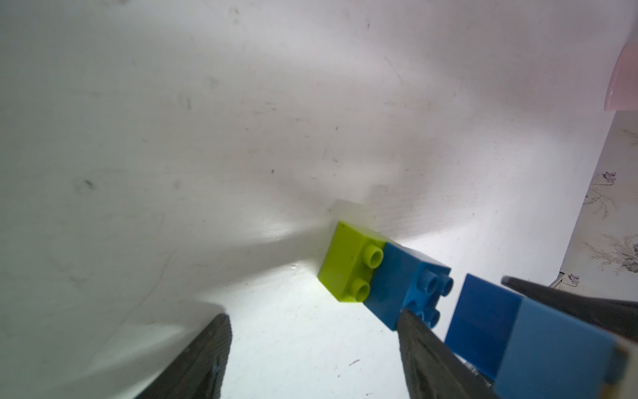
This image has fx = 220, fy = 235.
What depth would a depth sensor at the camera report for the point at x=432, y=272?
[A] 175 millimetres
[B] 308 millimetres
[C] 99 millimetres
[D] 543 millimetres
C
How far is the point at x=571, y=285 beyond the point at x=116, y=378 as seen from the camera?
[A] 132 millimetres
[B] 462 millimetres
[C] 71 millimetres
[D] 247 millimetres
B
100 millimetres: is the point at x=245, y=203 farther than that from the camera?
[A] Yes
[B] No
B
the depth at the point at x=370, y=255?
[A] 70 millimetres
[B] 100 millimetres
B
